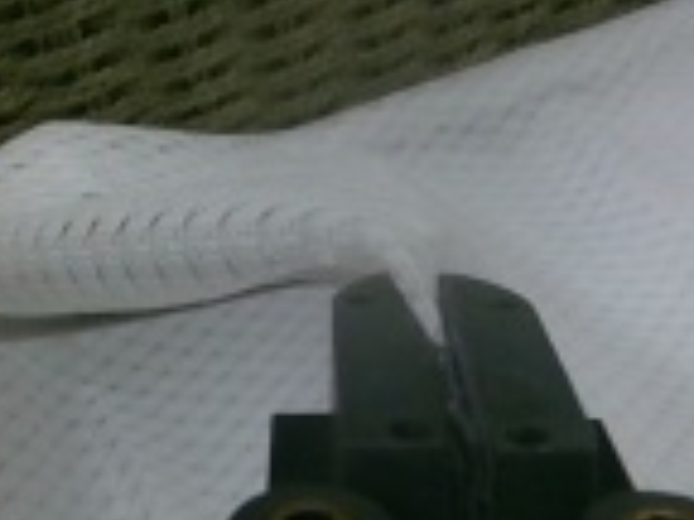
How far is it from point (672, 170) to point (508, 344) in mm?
212

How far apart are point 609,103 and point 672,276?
0.236 ft

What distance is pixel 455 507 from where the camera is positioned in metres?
0.08

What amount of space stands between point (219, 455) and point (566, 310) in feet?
0.31

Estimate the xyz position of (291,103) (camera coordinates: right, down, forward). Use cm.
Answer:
(-1.6, -4.5, 30.3)

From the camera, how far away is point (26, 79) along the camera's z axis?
0.864 feet

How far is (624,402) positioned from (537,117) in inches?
4.17

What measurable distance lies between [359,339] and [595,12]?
267mm

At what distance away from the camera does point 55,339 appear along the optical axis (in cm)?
24.8

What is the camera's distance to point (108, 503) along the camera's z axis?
8.77 inches

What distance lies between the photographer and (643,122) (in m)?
0.31

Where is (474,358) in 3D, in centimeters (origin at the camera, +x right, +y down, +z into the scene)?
(1.1, 0.9, 9.3)

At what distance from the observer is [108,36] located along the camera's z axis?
26.7 centimetres

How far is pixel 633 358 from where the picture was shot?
0.25 m

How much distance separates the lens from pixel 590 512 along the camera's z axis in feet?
0.24

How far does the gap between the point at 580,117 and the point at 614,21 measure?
50mm

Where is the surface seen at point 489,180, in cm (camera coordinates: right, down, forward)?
(4.0, -2.2, 29.9)

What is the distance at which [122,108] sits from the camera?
280 mm
